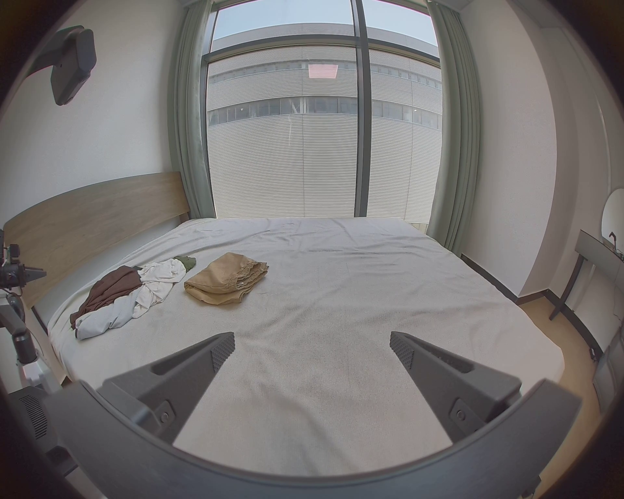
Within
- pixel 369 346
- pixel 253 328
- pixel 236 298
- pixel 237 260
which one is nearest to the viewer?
pixel 369 346

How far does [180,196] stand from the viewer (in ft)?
4.097

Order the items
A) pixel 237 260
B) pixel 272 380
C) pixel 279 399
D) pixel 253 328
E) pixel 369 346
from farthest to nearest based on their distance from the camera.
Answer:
1. pixel 237 260
2. pixel 253 328
3. pixel 369 346
4. pixel 272 380
5. pixel 279 399

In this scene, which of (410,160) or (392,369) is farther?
(410,160)

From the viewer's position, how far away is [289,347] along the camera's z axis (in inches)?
13.33

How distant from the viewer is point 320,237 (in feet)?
3.099

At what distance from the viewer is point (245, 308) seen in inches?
17.73

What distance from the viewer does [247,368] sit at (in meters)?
0.289

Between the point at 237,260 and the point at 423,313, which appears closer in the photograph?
the point at 423,313

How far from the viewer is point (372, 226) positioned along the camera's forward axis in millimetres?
1133

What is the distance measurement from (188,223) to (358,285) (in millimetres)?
1458

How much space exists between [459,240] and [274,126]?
197.1 cm

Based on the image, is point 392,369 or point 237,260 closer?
point 392,369

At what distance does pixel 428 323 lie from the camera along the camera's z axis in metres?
0.367

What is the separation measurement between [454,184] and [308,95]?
1.456 meters

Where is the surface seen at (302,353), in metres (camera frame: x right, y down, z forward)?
(-0.018, 0.221, 0.324)

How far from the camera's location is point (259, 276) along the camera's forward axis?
1.861 ft

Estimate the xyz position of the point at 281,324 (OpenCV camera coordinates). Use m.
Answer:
(-0.074, 0.186, 0.400)

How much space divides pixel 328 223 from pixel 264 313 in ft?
2.958

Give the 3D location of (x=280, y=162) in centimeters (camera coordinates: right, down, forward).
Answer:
(-26.7, -75.9, 135.8)

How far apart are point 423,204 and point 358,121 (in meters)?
0.931

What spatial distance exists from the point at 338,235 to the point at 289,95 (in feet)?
4.238

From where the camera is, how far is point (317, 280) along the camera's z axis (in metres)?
0.575
